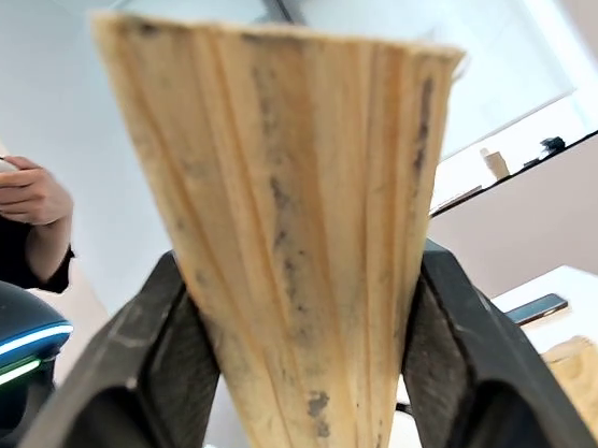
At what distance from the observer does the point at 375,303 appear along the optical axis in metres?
0.064

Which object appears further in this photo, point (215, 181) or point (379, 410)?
point (379, 410)

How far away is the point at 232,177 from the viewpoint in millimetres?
54

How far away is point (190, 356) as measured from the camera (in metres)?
0.062

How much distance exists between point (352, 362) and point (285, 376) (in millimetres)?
15

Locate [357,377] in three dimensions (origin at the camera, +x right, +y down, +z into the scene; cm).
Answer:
(1.3, 3.4, 7.1)

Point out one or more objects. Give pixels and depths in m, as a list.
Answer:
- leg [298,226]: 0.056 m

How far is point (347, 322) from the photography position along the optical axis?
6.4 centimetres

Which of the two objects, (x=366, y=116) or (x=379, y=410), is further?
(x=379, y=410)

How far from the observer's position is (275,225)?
0.184 ft

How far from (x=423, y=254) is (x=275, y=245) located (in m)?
0.034

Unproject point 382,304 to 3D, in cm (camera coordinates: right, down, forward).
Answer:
(1.6, 1.6, 6.4)

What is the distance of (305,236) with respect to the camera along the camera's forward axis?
57 millimetres

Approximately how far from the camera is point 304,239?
57mm

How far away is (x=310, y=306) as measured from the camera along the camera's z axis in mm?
61

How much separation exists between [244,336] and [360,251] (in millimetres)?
29

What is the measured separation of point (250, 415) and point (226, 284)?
0.126 ft
